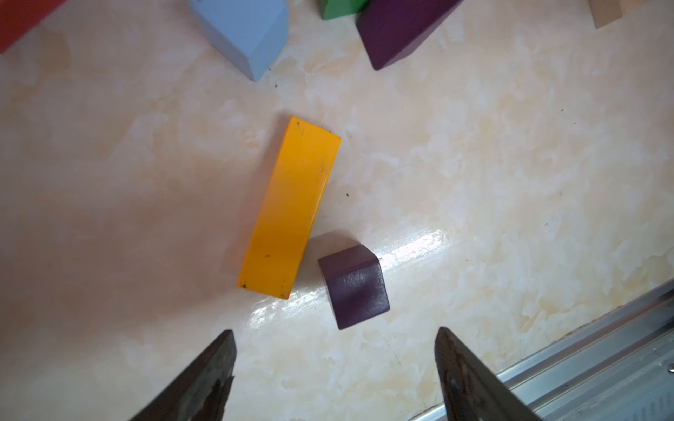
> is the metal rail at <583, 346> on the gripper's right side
yep
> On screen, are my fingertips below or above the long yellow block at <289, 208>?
In the camera image, the fingertips are below the long yellow block at <289, 208>.
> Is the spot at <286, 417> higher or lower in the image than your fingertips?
In the image, the spot at <286, 417> appears lower than the fingertips.
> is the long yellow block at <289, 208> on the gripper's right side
nope
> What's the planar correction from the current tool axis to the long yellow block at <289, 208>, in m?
The alignment correction needed for the long yellow block at <289, 208> in gripper coordinates is 0.023 metres left and 0.029 metres up.
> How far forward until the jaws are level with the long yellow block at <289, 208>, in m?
The approach depth from the fingertips to the long yellow block at <289, 208> is about 0.051 metres.
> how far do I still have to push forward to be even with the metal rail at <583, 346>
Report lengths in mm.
The gripper's remaining advance to be level with the metal rail at <583, 346> is 65 millimetres.
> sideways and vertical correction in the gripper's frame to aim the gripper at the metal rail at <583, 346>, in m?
The in-plane displacement from the gripper axis to the metal rail at <583, 346> amounts to 0.213 metres right and 0.103 metres down.
